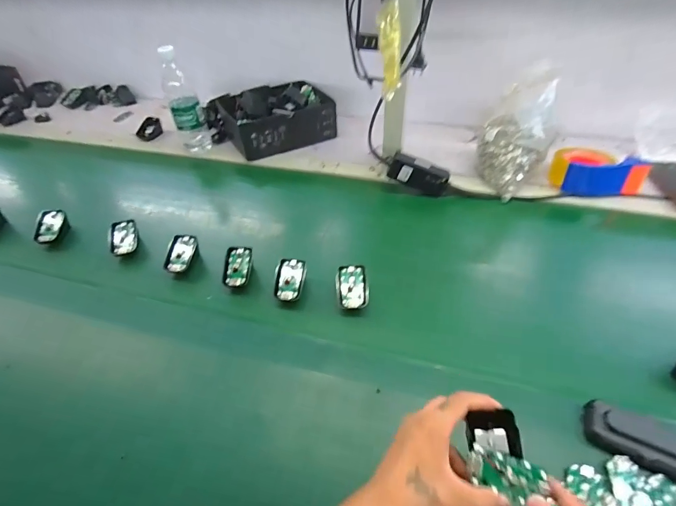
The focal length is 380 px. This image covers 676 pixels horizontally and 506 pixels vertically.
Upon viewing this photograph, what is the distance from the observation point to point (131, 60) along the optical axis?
4.792ft

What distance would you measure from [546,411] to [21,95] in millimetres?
1657

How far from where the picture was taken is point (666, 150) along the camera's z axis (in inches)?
31.73

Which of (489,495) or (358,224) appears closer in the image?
(489,495)

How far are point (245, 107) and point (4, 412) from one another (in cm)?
70.3

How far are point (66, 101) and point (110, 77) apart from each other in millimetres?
349

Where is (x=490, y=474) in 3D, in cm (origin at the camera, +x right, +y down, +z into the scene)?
(13.0, 18.9, 32.0)

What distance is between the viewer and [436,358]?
0.68m

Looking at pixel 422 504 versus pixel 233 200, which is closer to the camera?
pixel 422 504

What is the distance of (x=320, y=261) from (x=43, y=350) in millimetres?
717

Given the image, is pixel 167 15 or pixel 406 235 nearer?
pixel 406 235

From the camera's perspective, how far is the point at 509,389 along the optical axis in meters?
0.61

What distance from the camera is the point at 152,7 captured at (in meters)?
1.42

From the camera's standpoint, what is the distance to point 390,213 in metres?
1.09

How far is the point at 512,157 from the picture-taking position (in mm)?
717

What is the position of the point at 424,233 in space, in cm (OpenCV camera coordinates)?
(24.9, -5.6, 108.1)

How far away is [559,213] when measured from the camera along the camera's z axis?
771mm

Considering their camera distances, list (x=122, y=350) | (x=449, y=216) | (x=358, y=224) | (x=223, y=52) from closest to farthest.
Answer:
(x=122, y=350) < (x=449, y=216) < (x=358, y=224) < (x=223, y=52)

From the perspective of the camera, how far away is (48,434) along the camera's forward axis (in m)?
0.54

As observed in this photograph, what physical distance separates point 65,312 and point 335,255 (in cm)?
70.6

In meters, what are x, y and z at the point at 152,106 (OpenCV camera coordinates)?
(-0.625, -0.493, 1.262)

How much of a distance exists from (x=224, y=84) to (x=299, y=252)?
1.06 m

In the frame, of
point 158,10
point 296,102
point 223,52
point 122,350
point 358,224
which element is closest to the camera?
point 122,350
